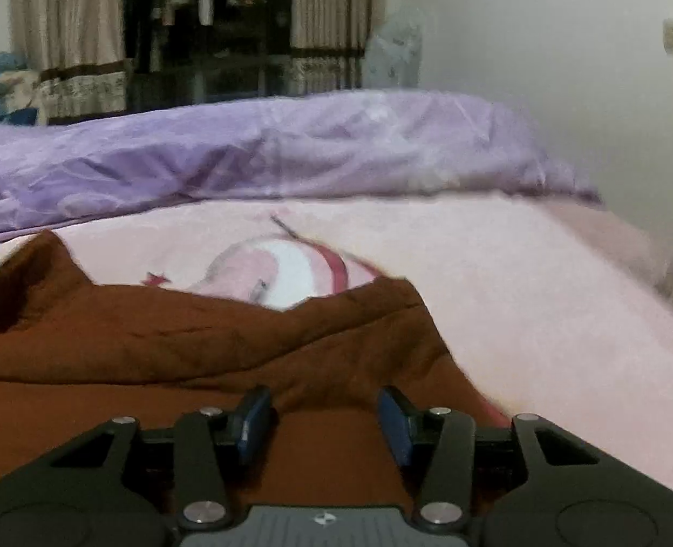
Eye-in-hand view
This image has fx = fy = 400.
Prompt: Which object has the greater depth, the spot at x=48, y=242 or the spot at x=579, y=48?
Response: spot at x=579, y=48

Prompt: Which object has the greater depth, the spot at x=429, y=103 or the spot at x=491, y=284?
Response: spot at x=429, y=103

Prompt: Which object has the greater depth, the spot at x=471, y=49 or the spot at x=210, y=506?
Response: spot at x=471, y=49

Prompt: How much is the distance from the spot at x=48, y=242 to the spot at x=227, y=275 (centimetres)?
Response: 14.8

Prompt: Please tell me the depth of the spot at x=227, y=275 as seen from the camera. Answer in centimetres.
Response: 32.4

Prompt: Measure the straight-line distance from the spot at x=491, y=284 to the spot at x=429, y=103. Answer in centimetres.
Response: 57.9

